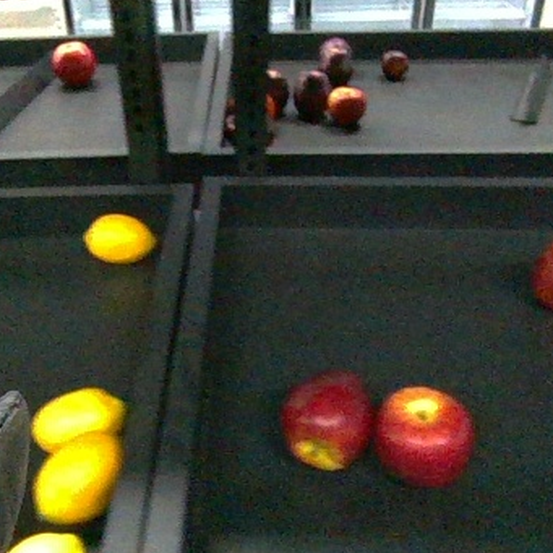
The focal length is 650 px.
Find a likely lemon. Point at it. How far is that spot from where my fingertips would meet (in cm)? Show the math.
Where the fingertips would meet: at (291, 420), depth ~ 10.0 cm
Likely lemon: at (119, 239), depth ~ 86.4 cm
Forward = object depth - fingertip depth = 86.4 - 10.0 = 76.4 cm
Right of the fingertips ~ -17.0 cm
Down from the fingertips ~ -7.1 cm
Straight-line distance = sqrt(forward**2 + right**2 + down**2) = sqrt(76.4**2 + (-17.0)**2 + (-7.1)**2) = 78.6 cm
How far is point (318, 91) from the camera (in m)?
1.27
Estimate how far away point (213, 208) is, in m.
0.84
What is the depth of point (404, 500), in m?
0.56
